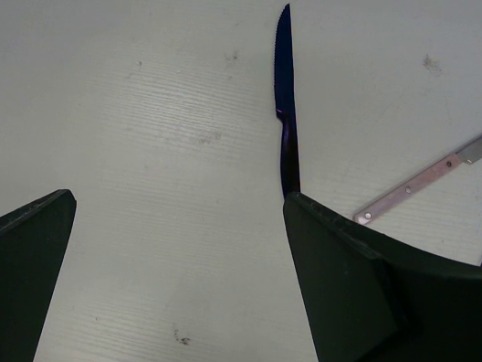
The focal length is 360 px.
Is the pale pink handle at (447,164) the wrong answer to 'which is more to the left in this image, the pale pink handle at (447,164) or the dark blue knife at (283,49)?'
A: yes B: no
A
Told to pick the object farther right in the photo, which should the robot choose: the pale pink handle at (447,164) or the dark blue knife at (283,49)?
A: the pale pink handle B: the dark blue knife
A
